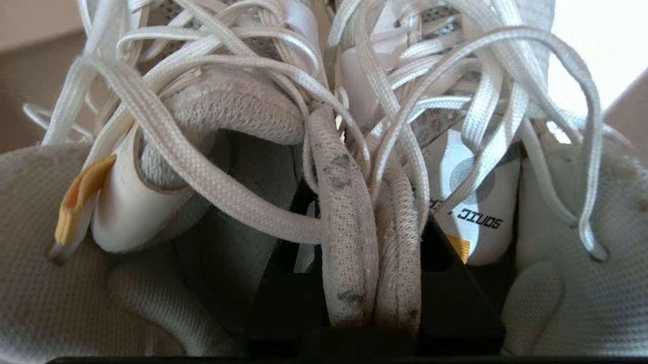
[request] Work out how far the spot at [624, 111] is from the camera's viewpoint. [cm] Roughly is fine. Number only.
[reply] 41
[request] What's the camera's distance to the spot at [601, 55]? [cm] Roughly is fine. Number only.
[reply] 38
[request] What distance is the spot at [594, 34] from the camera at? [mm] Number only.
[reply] 361
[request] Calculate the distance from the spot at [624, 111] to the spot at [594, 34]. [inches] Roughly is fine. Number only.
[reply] 5
